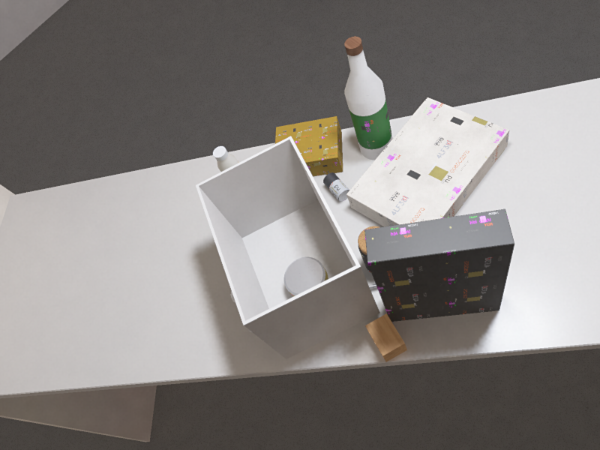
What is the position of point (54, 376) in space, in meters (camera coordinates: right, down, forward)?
(-0.533, 0.328, 1.049)

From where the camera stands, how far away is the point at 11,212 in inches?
52.71

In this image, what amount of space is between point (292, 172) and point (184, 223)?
33.3 centimetres

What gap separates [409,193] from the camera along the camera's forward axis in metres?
0.96

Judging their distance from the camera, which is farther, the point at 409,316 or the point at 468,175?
the point at 468,175

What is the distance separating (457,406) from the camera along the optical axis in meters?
1.60

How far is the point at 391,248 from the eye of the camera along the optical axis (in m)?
0.68

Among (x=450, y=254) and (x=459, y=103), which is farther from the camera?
(x=459, y=103)

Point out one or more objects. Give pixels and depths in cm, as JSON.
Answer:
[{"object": "battery", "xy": [336, 186], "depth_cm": 104.1}, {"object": "box", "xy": [316, 144], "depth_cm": 107.8}, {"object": "bottle", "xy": [366, 103], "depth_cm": 92.7}]

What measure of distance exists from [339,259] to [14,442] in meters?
1.81

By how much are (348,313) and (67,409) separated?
106.7cm

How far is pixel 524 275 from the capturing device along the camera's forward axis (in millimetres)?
875

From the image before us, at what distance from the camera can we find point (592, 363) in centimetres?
155.5

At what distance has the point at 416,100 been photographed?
226.1 cm

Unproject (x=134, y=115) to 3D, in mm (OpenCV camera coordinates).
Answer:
(-950, -627, 2774)

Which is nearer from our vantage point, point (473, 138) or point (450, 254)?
point (450, 254)

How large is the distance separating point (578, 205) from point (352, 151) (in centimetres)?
47.1

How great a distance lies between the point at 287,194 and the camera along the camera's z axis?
101.9 cm
